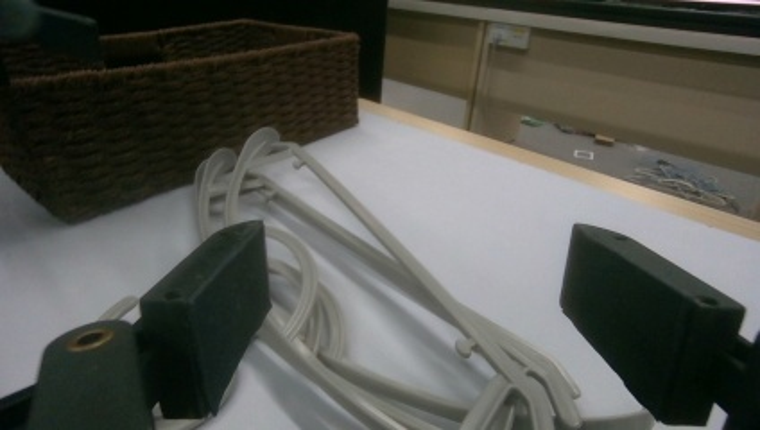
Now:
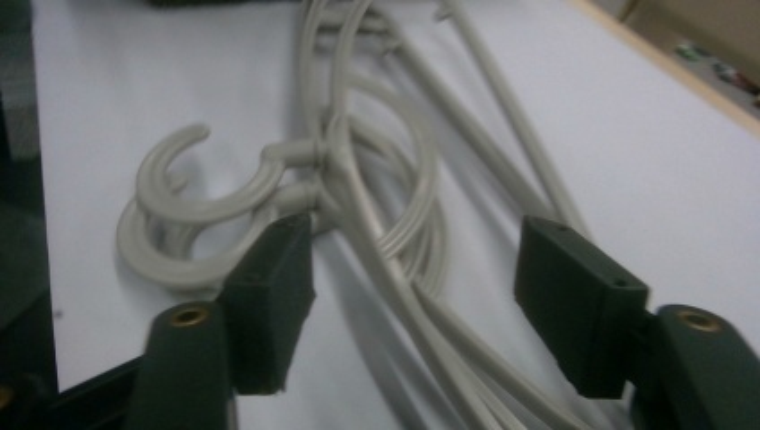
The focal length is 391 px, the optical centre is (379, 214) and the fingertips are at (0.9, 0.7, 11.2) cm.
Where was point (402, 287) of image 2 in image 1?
[307, 356]
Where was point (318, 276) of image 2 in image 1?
[249, 378]
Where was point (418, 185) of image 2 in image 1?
[303, 280]
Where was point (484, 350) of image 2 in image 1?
[388, 383]
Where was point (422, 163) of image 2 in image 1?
[302, 266]
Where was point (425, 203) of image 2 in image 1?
[313, 293]
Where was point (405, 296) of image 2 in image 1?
[310, 362]
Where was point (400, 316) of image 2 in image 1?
[316, 381]
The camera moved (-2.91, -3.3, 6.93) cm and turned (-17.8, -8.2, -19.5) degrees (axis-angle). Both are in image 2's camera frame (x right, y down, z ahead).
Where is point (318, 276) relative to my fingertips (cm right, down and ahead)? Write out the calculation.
Match in image 1: (249, 378)
Lens distortion: small
Corrected for the turn = (249, 378) rotated by (17.8, 8.2, 19.5) degrees = (291, 209)
Parallax in y = 209 - 276 = -67 px
Pixels from centre = 209 - 214 = -5 px
Depth = (focal length * move down - pixels from centre * move ahead) / parallax = (391 * (-3.3) - (-5) * 6.93) / (-67) = (-1290.3 - (-34.65)) / (-67) = -1255.65 / (-67) = 18.7 cm
Right of the camera = (x - centre x) * depth / focal length = (318 - 379) * 18.7 / 391 = -2.9 cm
Down from the camera = (y - centre y) * depth / focal length = (276 - 214) * 18.7 / 391 = 3.0 cm
From the fingertips = (right, down, depth) - fingertips = (-2.9, 3.0, 18.7) - (0.9, 0.7, 11.2) = (-3.8, 2.3, 7.5) cm
Would closing now pinch that exact spot? no
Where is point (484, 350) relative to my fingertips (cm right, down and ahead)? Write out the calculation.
Match in image 1: (388, 383)
Lens distortion: small
Corrected for the turn = (388, 383) rotated by (17.8, 8.2, 19.5) degrees = (408, 258)
Parallax in y = 258 - 350 = -92 px
Pixels from centre = 258 - 214 = 44 px
Depth = (focal length * move down - pixels from centre * move ahead) / parallax = (391 * (-3.3) - 44 * 6.93) / (-92) = (-1290.3 - 304.92) / (-92) = -1595.22 / (-92) = 17.3 cm
Right of the camera = (x - centre x) * depth / focal length = (484 - 379) * 17.3 / 391 = 4.6 cm
Down from the camera = (y - centre y) * depth / focal length = (350 - 214) * 17.3 / 391 = 6.0 cm
From the fingertips = (right, down, depth) - fingertips = (4.6, 6.0, 17.3) - (0.9, 0.7, 11.2) = (3.7, 5.3, 6.1) cm
Would closing now pinch that exact spot? no
